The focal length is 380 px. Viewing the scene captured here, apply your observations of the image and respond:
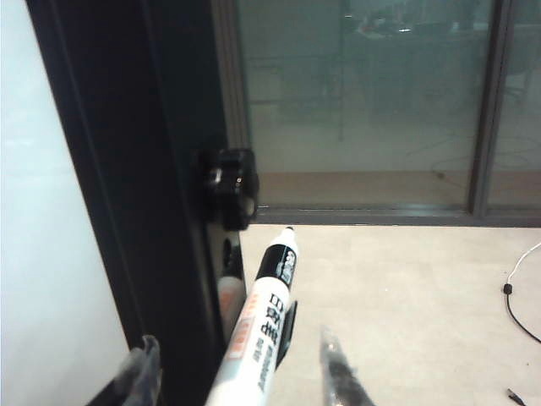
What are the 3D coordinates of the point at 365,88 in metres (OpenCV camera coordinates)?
(0.376, -0.473, 1.608)

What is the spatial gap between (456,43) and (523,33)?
0.23 m

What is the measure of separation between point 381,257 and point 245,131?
81.0 cm

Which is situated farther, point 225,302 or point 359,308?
point 359,308

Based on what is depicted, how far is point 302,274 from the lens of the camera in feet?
5.08

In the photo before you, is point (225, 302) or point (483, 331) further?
point (483, 331)

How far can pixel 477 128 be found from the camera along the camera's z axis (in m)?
1.63

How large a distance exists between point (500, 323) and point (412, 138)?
80.5cm

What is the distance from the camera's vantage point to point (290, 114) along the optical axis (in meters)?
1.69

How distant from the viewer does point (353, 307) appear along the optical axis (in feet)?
4.47

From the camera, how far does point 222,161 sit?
96 mm

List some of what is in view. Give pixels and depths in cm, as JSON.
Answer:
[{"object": "pen", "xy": [258, 339], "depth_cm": 11.3}]

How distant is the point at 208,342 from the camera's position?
106 mm

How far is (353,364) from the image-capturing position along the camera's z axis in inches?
45.10

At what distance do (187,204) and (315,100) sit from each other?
64.41 inches

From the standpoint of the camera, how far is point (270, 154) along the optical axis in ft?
5.87

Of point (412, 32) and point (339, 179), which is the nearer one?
point (412, 32)

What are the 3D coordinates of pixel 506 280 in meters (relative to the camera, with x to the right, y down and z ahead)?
(0.871, 0.296, 1.455)
